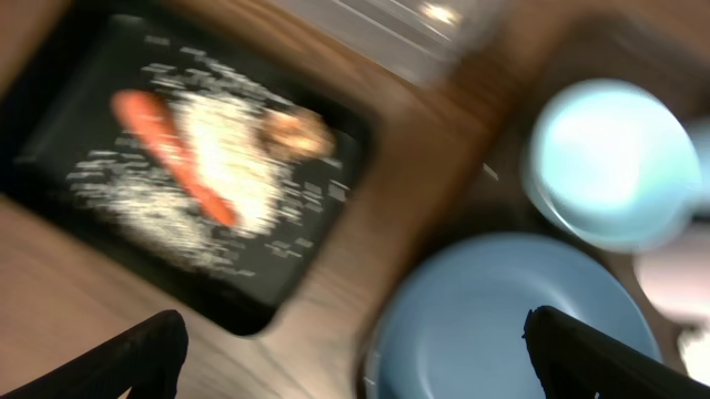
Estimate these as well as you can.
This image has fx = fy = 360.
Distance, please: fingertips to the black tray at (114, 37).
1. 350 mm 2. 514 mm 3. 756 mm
1. 350 mm
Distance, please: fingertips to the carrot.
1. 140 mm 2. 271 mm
2. 271 mm
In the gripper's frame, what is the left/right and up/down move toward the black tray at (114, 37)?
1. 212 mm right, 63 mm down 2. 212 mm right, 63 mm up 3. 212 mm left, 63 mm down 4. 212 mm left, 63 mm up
4. 212 mm left, 63 mm up
